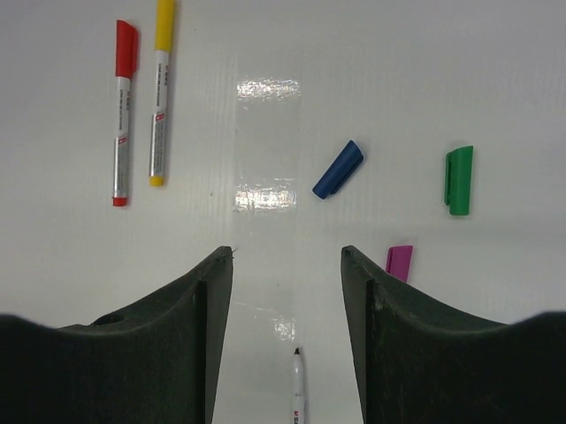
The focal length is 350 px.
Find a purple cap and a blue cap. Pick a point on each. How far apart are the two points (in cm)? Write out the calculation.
Purple cap: at (400, 255), depth ≈ 21.9 cm
Blue cap: at (350, 156), depth ≈ 22.3 cm
Offset in the image plane ≈ 7.0 cm
Depth offset = 22.3 − 21.9 = 0.4 cm
Distance = √(offset in the image plane² + depth offset²) = √(7.0² + 0.4²) = 7.0 cm
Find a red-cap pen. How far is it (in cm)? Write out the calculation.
Pixel: (126, 34)
Edges: (122, 206), (127, 23)
Size in the image = √((127 − 122)² + (206 − 23)²) = 183 px
Actual size ≈ 14.0 cm
Distance = focal length × actual size ÷ size in the image = 350 × 14.0 ÷ 183 = 26.8 cm
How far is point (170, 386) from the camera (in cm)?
7.3
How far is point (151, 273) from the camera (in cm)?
27.6
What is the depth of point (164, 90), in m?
0.26
